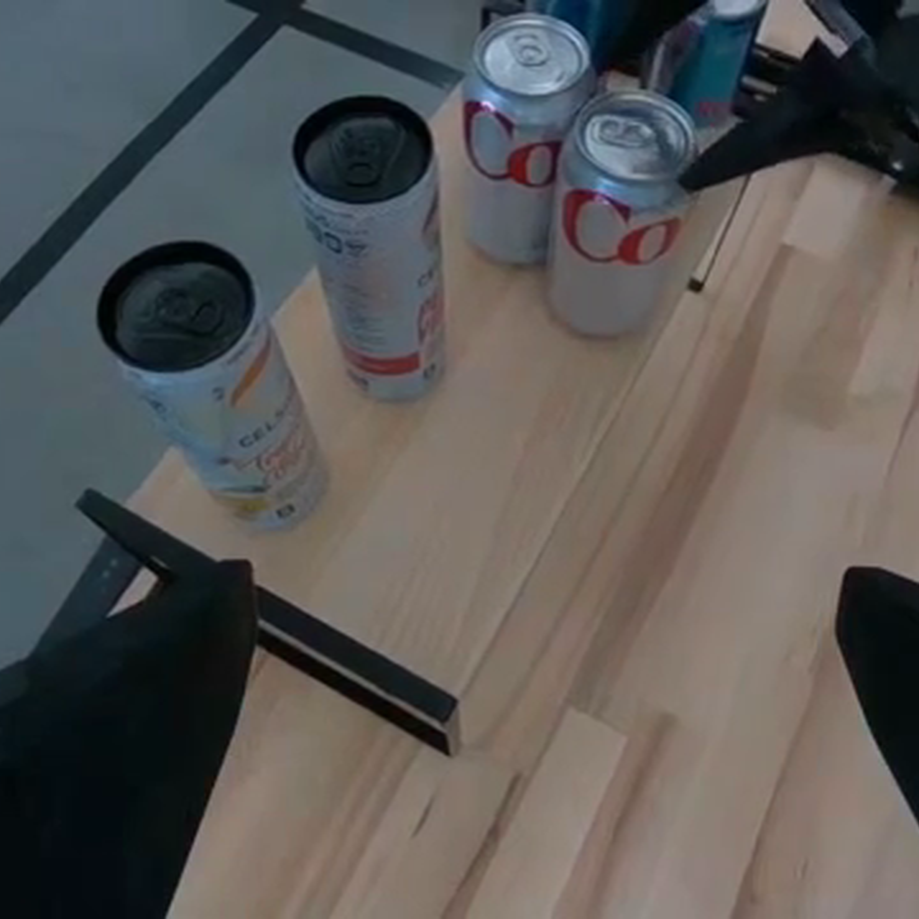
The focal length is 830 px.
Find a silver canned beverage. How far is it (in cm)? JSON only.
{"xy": [527, 90], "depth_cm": 37.6}
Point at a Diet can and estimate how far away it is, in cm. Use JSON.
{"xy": [629, 149], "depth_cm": 37.0}
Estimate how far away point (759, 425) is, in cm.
61.4
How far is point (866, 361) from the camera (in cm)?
63.9
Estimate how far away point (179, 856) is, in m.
0.09
